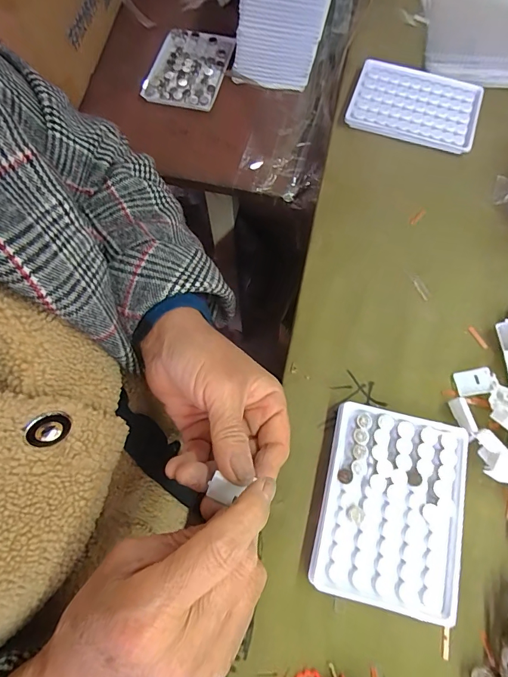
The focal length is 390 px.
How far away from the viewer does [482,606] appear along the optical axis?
272 millimetres

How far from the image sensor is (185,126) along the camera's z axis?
1.568ft

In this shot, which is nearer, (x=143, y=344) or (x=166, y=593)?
(x=166, y=593)

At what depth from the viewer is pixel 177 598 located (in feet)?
0.52

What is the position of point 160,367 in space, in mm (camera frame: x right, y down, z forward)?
(-62, 19, 256)

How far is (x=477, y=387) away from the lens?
0.32 meters

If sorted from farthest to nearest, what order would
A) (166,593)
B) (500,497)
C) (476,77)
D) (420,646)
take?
(476,77) → (500,497) → (420,646) → (166,593)

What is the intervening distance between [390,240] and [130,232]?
9.25 inches

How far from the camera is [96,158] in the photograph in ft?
1.06

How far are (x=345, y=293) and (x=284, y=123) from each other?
0.25m

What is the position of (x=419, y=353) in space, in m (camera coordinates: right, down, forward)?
(0.140, 0.012, 0.330)

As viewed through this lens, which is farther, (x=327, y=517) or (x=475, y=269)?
(x=475, y=269)

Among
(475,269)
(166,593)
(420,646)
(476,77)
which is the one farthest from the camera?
(476,77)

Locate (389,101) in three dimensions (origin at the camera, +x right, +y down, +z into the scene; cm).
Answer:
(14.3, -25.1, 41.2)

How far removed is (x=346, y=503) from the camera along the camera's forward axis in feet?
0.92

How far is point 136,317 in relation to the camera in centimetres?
27.3

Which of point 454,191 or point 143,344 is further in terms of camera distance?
point 454,191

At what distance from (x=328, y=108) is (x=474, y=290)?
0.29 m

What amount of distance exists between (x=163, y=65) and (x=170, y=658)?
595mm

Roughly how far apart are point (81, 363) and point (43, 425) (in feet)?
0.15

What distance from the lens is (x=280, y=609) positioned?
272 millimetres

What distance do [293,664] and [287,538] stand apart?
0.249 ft

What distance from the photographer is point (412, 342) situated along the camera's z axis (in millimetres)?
332
